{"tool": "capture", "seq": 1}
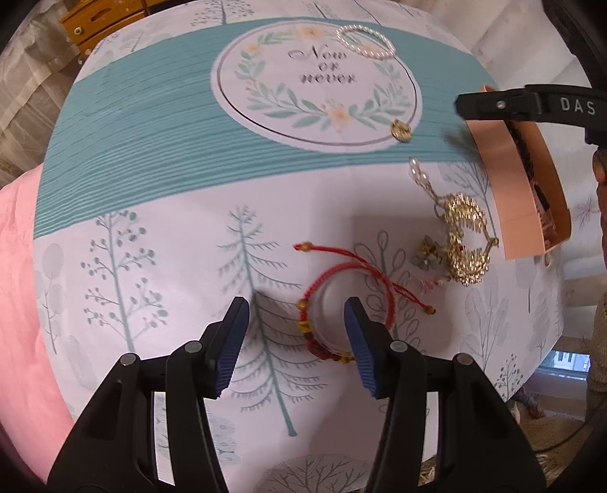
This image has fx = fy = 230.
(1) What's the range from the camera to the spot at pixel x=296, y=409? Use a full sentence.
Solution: The distance from the camera to the spot at pixel x=296, y=409 is 12.4 cm.
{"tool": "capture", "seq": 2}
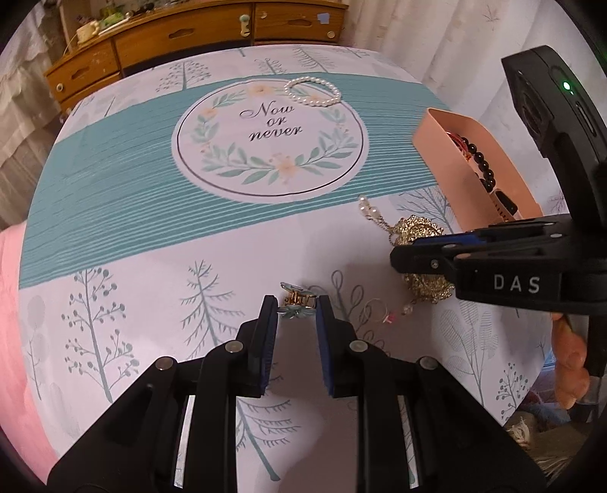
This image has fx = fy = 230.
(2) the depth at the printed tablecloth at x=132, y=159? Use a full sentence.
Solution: The depth of the printed tablecloth at x=132, y=159 is 18.0 cm.
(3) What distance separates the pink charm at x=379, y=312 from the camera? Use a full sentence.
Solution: From where the picture was taken, the pink charm at x=379, y=312 is about 14.7 cm away.
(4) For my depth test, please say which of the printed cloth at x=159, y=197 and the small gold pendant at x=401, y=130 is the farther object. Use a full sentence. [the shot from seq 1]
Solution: For the printed cloth at x=159, y=197 versus the small gold pendant at x=401, y=130, the deeper object is the small gold pendant.
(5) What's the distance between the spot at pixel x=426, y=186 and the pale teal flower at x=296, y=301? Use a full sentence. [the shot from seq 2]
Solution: The distance from the spot at pixel x=426, y=186 to the pale teal flower at x=296, y=301 is 17.4 cm.
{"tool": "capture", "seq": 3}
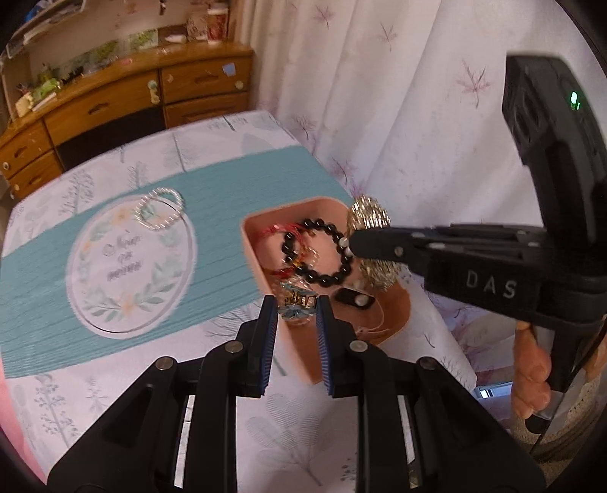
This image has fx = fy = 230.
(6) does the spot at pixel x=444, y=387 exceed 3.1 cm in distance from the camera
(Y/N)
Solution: Y
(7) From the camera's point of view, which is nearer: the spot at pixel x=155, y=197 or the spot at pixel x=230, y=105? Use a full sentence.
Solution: Measured from the camera, the closer of the spot at pixel x=155, y=197 and the spot at pixel x=230, y=105 is the spot at pixel x=155, y=197.
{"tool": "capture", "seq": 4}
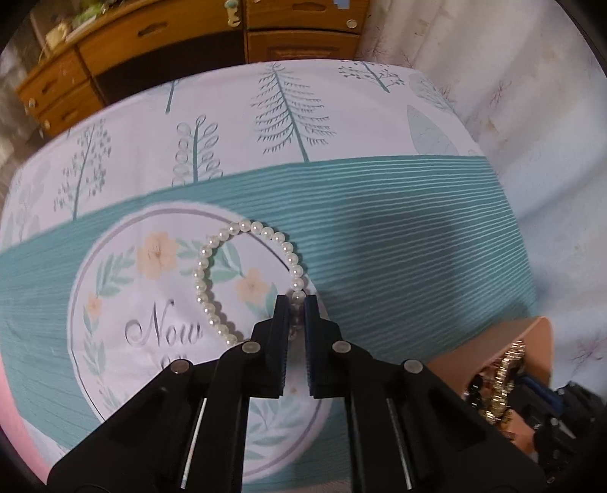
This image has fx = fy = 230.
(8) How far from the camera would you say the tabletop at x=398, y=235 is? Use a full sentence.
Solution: The depth at the tabletop at x=398, y=235 is 14.9 cm.
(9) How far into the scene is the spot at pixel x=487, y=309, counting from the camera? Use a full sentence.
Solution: In camera coordinates, the spot at pixel x=487, y=309 has a depth of 13.7 cm.
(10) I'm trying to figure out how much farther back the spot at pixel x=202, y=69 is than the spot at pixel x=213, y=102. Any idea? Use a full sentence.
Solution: Relative to the camera, the spot at pixel x=202, y=69 is deeper than the spot at pixel x=213, y=102 by 33.6 cm.
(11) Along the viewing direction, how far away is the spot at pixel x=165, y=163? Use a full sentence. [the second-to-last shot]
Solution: The spot at pixel x=165, y=163 has a depth from the camera of 33.0 cm.
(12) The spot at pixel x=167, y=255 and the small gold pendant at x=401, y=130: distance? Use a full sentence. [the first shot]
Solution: A straight line from the spot at pixel x=167, y=255 to the small gold pendant at x=401, y=130 would be 20.0 cm long.
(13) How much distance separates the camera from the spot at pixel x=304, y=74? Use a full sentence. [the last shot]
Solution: The camera's distance to the spot at pixel x=304, y=74 comes out to 19.8 cm.
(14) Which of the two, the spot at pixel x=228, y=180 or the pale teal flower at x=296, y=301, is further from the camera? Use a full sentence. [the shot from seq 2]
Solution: Between the spot at pixel x=228, y=180 and the pale teal flower at x=296, y=301, the more distant from the lens is the spot at pixel x=228, y=180.
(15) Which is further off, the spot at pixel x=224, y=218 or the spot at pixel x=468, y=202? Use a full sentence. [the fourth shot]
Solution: Between the spot at pixel x=224, y=218 and the spot at pixel x=468, y=202, the object deeper in the scene is the spot at pixel x=468, y=202.
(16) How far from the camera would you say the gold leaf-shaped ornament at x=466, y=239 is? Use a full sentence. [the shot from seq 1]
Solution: The z-distance from the camera to the gold leaf-shaped ornament at x=466, y=239 is 15.5 cm.
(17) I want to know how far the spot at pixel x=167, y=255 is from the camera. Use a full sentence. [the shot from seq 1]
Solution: The estimated depth of the spot at pixel x=167, y=255 from the camera is 13.5 cm.
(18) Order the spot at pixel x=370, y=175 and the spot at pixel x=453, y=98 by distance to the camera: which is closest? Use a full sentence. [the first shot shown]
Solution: Between the spot at pixel x=370, y=175 and the spot at pixel x=453, y=98, the lens is nearest to the spot at pixel x=370, y=175.
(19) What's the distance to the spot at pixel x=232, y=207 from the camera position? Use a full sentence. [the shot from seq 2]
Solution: The range from the camera to the spot at pixel x=232, y=207 is 16.9 cm.
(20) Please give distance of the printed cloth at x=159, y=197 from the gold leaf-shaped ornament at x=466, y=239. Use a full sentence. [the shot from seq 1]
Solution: The printed cloth at x=159, y=197 and the gold leaf-shaped ornament at x=466, y=239 are 23.7 cm apart.
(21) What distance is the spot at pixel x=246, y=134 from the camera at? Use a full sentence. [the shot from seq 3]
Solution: The spot at pixel x=246, y=134 is at a depth of 40.4 cm.
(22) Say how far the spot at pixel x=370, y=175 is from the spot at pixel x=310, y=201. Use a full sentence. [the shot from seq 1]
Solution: The actual distance between the spot at pixel x=370, y=175 and the spot at pixel x=310, y=201 is close to 4.9 cm.
